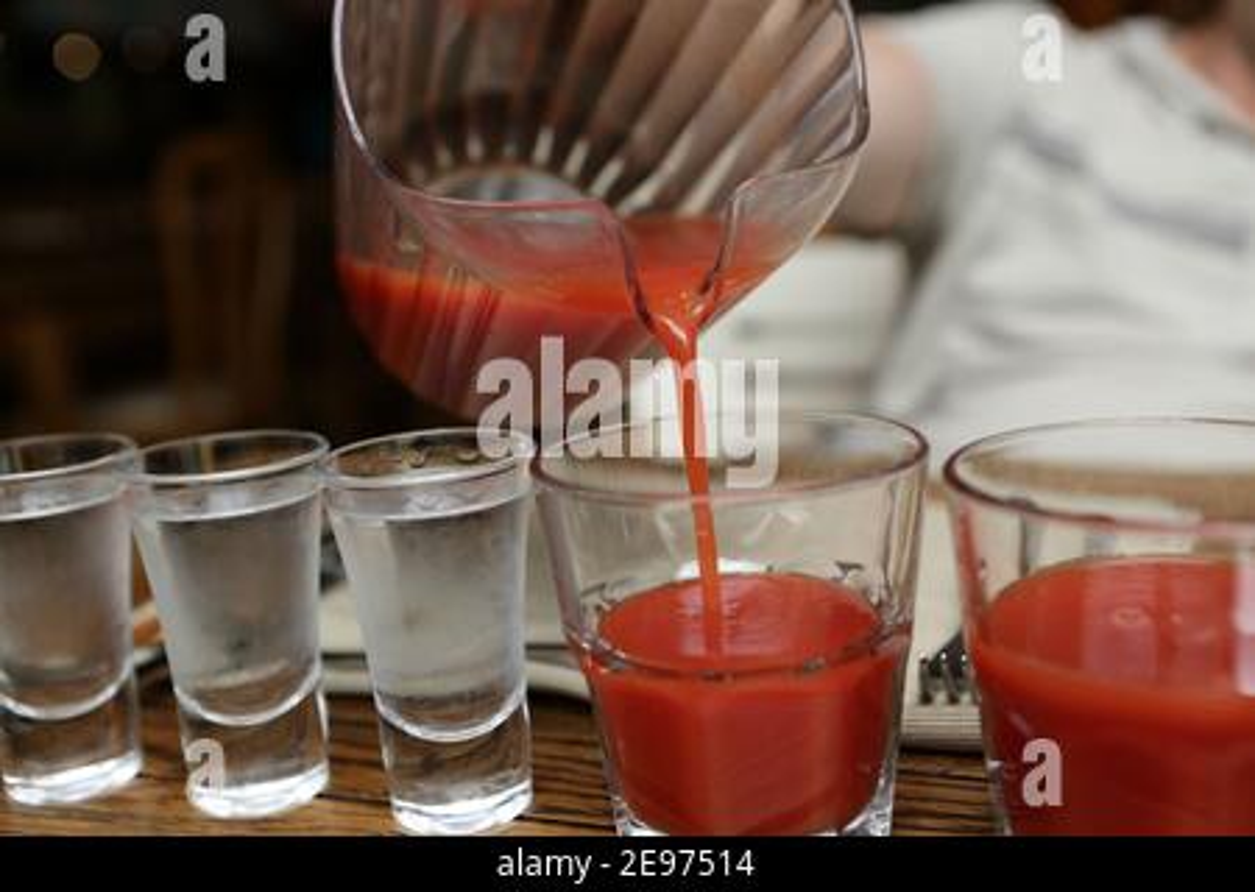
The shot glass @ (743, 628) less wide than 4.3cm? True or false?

False.

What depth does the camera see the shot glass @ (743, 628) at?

Approximately 44.4cm.

